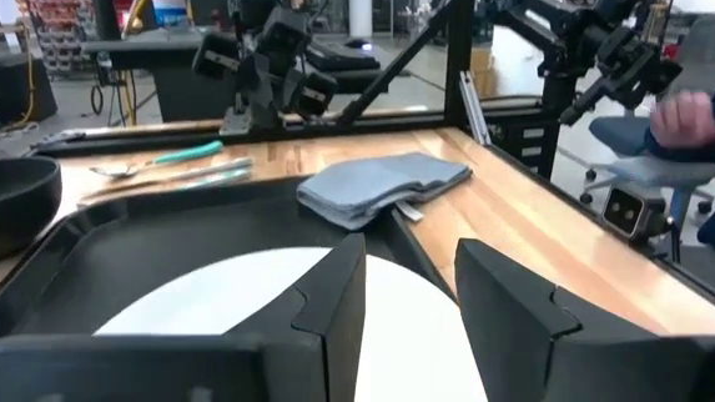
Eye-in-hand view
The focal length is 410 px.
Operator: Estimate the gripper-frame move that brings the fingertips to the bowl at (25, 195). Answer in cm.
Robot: In the end effector's own frame, reaching the bowl at (25, 195) takes a move of 34.4 cm to the left, 8.8 cm down and 25.6 cm forward.
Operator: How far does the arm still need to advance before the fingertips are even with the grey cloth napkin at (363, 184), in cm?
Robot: 36.1 cm along the approach axis.
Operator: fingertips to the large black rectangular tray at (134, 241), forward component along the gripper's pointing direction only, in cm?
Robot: Approximately 29.2 cm.
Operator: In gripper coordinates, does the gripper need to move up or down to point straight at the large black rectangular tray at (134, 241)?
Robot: Move down.
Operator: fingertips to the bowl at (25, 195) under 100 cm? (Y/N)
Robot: Y
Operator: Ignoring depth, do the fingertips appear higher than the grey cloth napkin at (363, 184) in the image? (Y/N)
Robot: N.
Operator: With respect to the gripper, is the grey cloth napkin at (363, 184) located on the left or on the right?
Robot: Looks like left.
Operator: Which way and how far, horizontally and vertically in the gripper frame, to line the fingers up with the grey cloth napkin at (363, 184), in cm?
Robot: The gripper should go 2.4 cm to the left and 11.5 cm down.
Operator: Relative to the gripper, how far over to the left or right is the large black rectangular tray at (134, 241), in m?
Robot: It's 0.274 m to the left.
